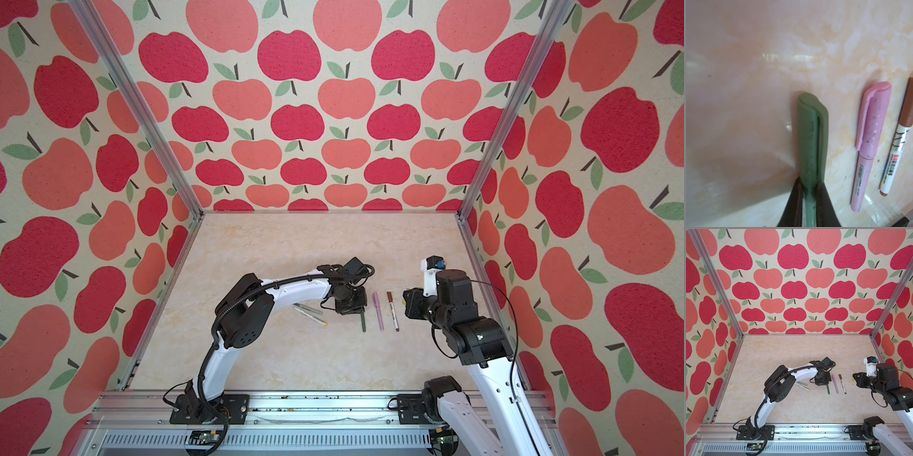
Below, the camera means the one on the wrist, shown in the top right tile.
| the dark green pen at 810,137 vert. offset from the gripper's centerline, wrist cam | 43 millimetres up. |
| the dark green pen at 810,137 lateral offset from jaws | 2 millimetres to the right. |
